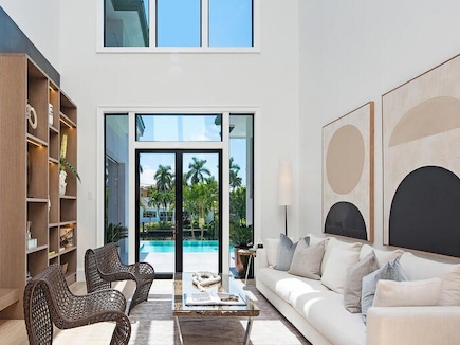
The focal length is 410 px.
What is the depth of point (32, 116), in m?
4.574
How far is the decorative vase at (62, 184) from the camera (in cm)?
578.9
